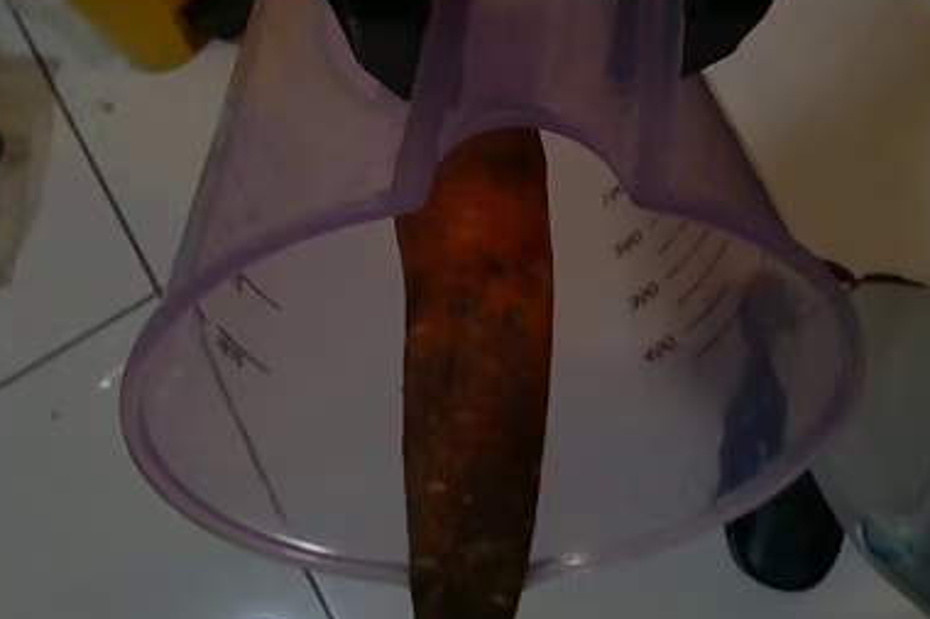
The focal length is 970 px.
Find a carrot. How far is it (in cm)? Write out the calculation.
Pixel: (478, 243)
Edge pixels: (404, 457), (541, 453)
Span in pixels = √((541 − 404)² + (457 − 453)²) = 137 px
True span ≈ 1.5 cm
Depth = focal length × true span / span in pixels = 970 × 1.5 / 137 = 10.6 cm
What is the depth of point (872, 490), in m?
0.325
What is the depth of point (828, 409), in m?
0.125
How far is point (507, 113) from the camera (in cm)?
8.4
